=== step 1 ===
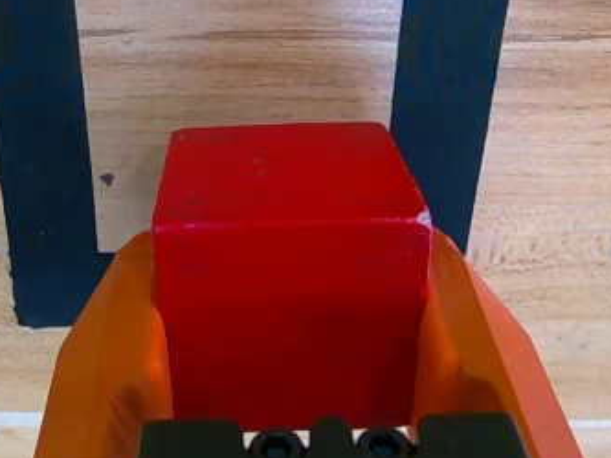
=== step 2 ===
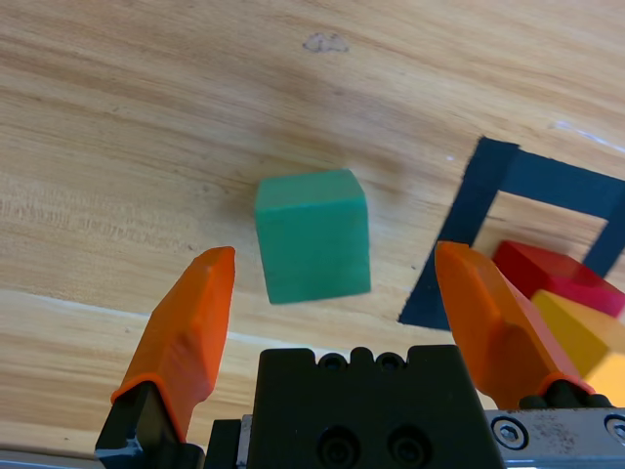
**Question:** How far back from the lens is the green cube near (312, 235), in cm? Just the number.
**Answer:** 13.9

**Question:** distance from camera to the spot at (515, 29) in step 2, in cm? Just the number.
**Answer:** 15.2

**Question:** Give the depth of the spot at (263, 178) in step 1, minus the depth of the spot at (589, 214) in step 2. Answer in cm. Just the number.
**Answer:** -7.0

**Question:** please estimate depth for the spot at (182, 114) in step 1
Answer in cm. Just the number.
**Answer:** 14.4

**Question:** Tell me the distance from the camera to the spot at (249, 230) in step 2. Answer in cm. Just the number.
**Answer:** 18.0

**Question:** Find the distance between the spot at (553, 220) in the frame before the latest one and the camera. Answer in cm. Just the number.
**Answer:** 16.2

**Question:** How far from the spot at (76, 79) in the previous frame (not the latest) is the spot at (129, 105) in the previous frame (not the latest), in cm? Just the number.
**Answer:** 1.2

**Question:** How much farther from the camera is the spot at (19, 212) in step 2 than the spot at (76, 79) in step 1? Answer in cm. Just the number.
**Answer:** 3.0

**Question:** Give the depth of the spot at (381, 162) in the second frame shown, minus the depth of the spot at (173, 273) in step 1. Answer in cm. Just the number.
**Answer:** 6.3

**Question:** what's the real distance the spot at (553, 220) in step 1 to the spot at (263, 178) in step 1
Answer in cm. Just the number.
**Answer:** 7.4

